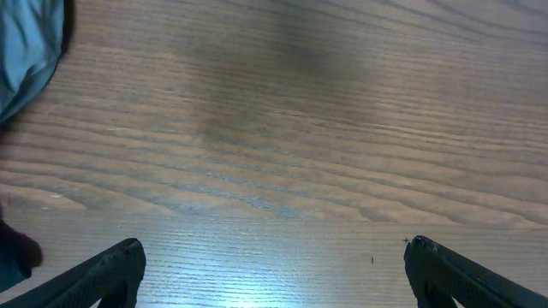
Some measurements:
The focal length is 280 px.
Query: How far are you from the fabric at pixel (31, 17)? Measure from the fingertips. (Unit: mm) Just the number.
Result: 246
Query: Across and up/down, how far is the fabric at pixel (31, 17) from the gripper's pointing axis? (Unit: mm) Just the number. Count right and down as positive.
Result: (-178, -73)
